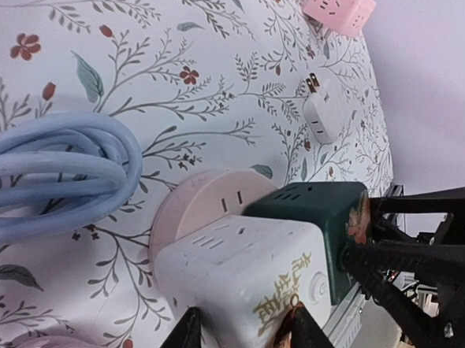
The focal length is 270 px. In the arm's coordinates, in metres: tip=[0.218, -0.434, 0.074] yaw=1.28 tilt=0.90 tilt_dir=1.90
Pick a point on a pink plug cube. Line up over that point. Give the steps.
Pink plug cube: pixel (345, 14)
Going straight down, the gripper lands at: (246, 320)
Offset right in the picture ≈ 0.180 m
Offset up in the picture ≈ 0.245 m
Picture right, in the arm's axes = (cos(yaw), sin(yaw)) = (cos(1.28), sin(1.28)) = (0.287, 0.958)
Picture up, in the arm's axes = (-sin(yaw), cos(yaw)) = (-0.958, 0.287)
Move = offset right × picture right + offset up × picture up = 0.180 × (0.287, 0.958) + 0.245 × (-0.958, 0.287) = (-0.183, 0.243) m
Target = tip + move = (0.218, -0.434) + (-0.183, 0.243) = (0.035, -0.191) m
Distance to move = √((-0.183)² + 0.243²) = 0.304 m
Lined up already (within 0.02 m)? 0.304 ≥ 0.02, so no
